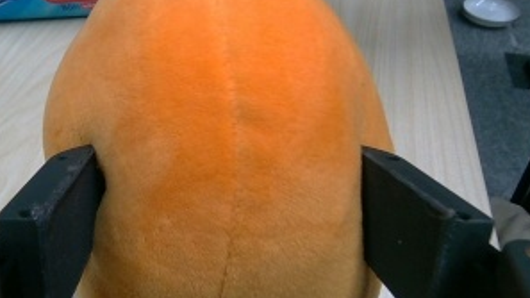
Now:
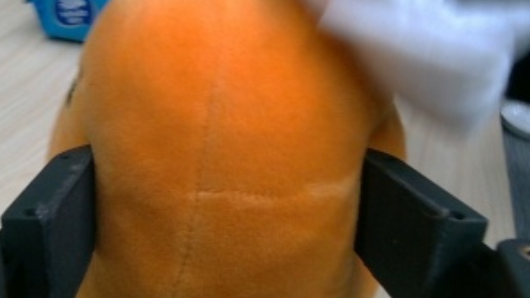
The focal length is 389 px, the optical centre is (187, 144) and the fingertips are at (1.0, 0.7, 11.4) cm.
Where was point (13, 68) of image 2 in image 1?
out of view
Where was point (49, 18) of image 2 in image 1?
out of view
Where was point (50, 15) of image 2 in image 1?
out of view
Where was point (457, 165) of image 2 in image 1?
[408, 63]
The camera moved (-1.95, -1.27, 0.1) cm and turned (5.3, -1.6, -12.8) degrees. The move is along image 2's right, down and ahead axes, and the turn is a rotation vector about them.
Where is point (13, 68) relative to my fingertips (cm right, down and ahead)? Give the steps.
Same point in image 1: out of view, so can't triangulate
Depth ~ 28.6 cm
Right of the camera = (x - centre x) * depth / focal length = (13 - 187) * 28.6 / 389 = -12.8 cm
Down from the camera = (y - centre y) * depth / focal length = (68 - 144) * 28.6 / 389 = -5.6 cm
From the fingertips = (right, down, depth) - fingertips = (-12.8, -5.6, 28.6) - (1.0, 0.7, 11.4) = (-13.8, -6.3, 17.2) cm
Between the fingers? no
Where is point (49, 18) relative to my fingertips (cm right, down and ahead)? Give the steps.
Same point in image 1: out of view, so can't triangulate
Depth ~ 29.9 cm
Right of the camera = (x - centre x) * depth / focal length = (49 - 187) * 29.9 / 389 = -10.6 cm
Down from the camera = (y - centre y) * depth / focal length = (18 - 144) * 29.9 / 389 = -9.7 cm
From the fingertips = (right, down, depth) - fingertips = (-10.6, -9.7, 29.9) - (1.0, 0.7, 11.4) = (-11.6, -10.4, 18.5) cm
Between the fingers? no
